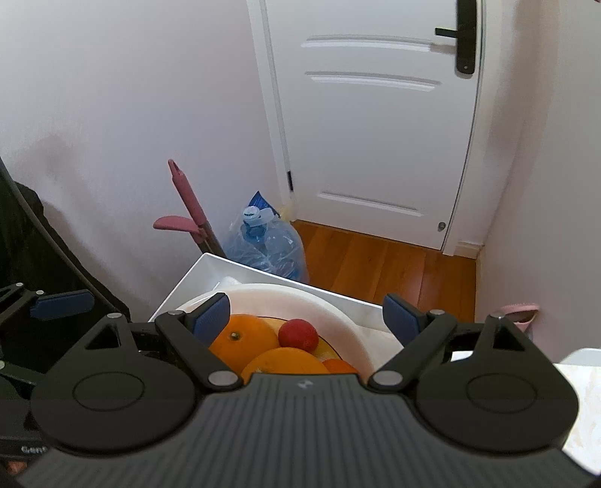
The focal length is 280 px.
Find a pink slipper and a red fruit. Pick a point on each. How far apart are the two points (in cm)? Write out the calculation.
Pink slipper: at (518, 314), depth ≈ 47.8 cm
Red fruit: at (299, 334), depth ≈ 20.7 cm
Offset in the image plane ≈ 50.4 cm
Depth offset = 47.8 − 20.7 = 27.1 cm
Total distance = √(offset in the image plane² + depth offset²) = √(50.4² + 27.1²) = 57.2 cm
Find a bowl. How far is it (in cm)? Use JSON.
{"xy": [338, 312], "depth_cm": 21.6}
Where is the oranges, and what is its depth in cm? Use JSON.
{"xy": [244, 340], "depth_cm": 18.8}
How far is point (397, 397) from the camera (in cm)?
5.0
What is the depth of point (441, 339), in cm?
7.1
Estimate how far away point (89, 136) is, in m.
0.478
